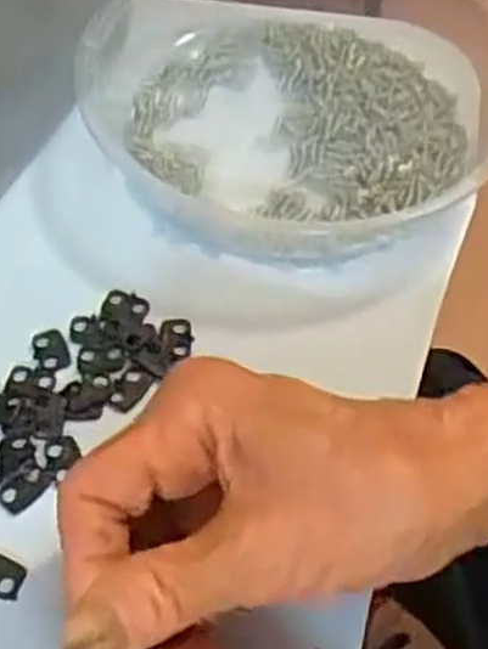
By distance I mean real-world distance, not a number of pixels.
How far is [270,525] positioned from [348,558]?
0.069 feet

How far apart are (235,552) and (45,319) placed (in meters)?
0.156

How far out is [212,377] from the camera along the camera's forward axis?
26.1 cm

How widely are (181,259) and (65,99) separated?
0.091m

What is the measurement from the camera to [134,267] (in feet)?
1.236

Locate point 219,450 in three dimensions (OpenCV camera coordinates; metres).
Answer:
(-0.007, 0.033, 0.251)

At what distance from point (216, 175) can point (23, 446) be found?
14.6 cm

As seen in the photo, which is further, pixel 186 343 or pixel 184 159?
pixel 184 159

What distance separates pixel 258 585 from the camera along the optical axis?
0.238 metres

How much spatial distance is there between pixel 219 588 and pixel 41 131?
234mm

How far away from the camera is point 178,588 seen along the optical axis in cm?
23.5

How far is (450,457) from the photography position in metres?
0.248

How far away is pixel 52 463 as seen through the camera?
327 mm

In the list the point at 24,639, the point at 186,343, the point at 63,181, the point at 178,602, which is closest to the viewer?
the point at 178,602

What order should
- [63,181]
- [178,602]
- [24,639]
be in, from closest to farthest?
[178,602] → [24,639] → [63,181]

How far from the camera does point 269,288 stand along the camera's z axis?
0.373 m

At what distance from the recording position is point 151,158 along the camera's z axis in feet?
1.319

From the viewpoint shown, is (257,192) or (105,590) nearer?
(105,590)

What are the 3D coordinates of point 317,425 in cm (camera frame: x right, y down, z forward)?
(1.9, 2.7, 25.0)

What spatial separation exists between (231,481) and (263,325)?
0.121m

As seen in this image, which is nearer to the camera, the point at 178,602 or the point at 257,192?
the point at 178,602

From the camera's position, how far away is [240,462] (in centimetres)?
24.8

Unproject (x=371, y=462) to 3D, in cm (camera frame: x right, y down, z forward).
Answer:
(3.3, 3.5, 24.4)
